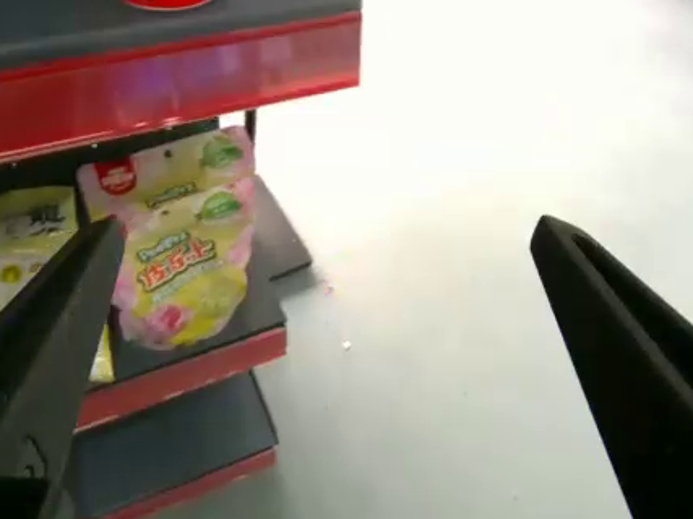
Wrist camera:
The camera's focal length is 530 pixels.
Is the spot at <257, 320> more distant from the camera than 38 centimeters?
Yes.
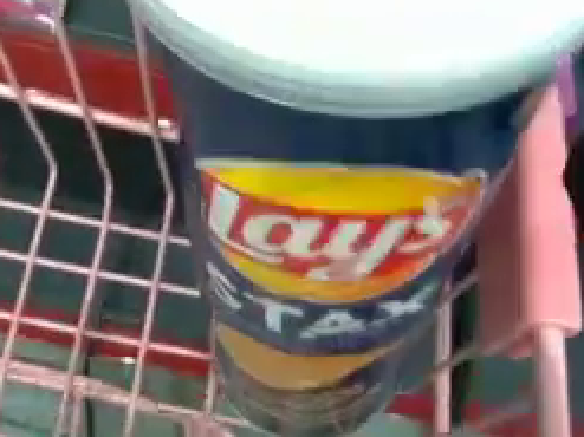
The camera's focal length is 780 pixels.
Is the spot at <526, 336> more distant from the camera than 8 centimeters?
Yes.
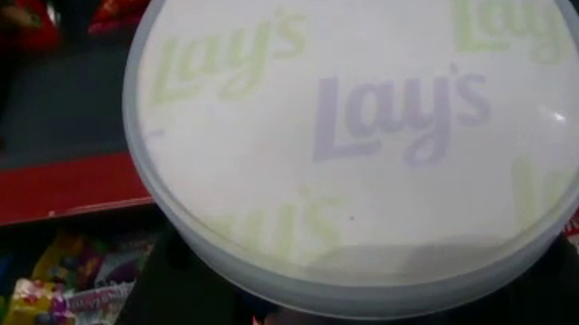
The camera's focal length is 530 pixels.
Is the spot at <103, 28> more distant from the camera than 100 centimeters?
No.
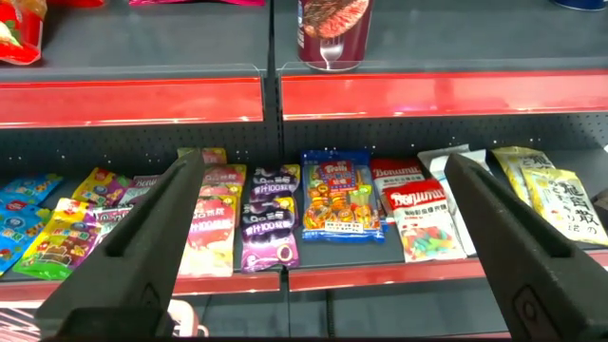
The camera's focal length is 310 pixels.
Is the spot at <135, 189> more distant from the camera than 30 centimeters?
Yes.
